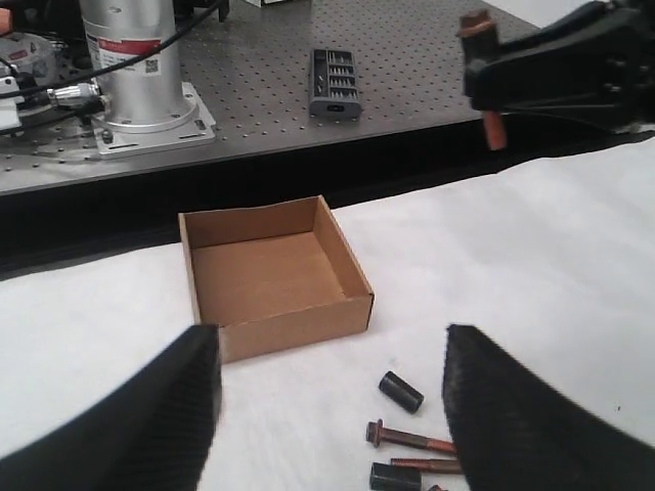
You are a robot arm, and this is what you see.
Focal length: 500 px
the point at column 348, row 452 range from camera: 383 mm
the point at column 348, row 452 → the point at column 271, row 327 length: 112 mm
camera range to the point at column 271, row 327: 420 mm
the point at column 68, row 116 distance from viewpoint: 584 mm
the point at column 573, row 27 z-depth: 236 mm
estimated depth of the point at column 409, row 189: 682 mm
